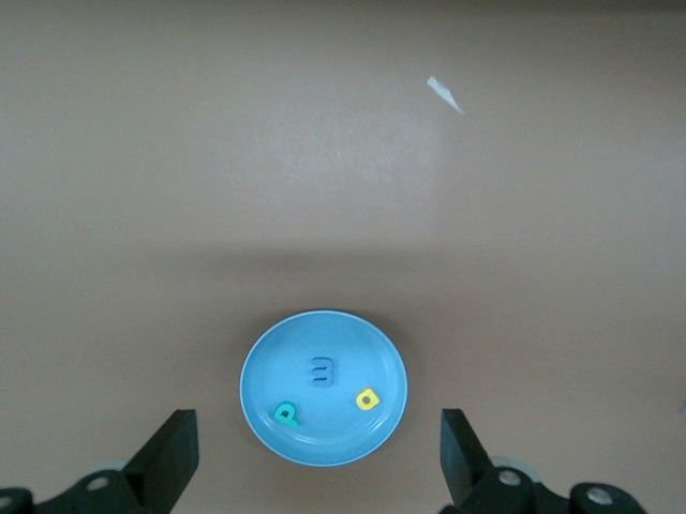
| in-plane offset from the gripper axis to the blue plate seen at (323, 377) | 19 millimeters left and 109 millimeters down |
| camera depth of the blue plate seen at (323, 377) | 506 millimeters |
